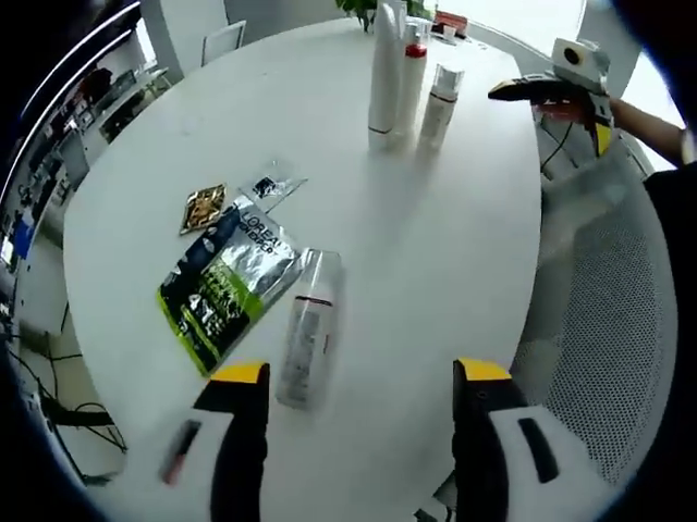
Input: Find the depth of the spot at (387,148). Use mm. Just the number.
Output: 266
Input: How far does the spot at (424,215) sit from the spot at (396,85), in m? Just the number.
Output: 0.142
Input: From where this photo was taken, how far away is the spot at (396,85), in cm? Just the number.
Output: 18.0
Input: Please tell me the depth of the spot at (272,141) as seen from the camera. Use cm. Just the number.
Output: 27.6
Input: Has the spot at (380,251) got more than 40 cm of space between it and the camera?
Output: Nope.
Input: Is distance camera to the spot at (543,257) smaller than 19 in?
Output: Yep.
